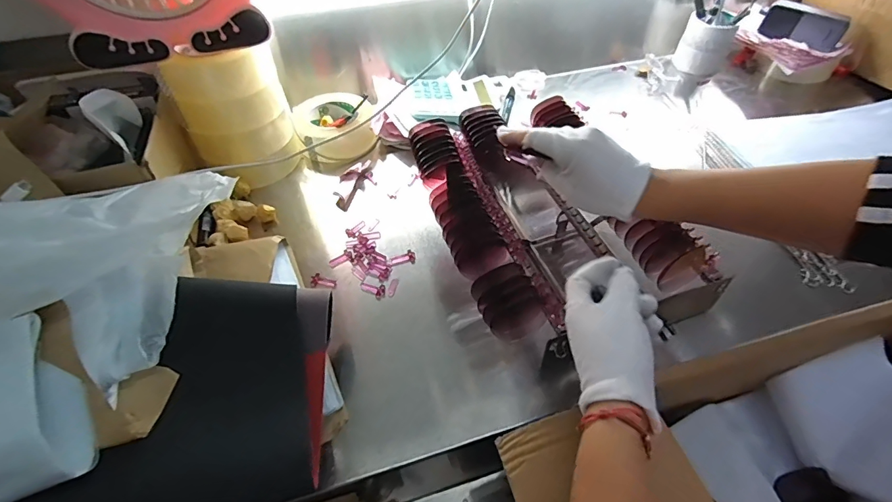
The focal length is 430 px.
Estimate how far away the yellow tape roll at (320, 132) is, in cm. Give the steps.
Edge pixels: (296, 133), (376, 134)
True size ~ 12.8 cm
Apparent size = sqrt((376 - 296)**2 + (134 - 133)**2) = 80 px
Depth = focal length * true size / apparent size = 430 * 12.8 / 80 = 68.8 cm
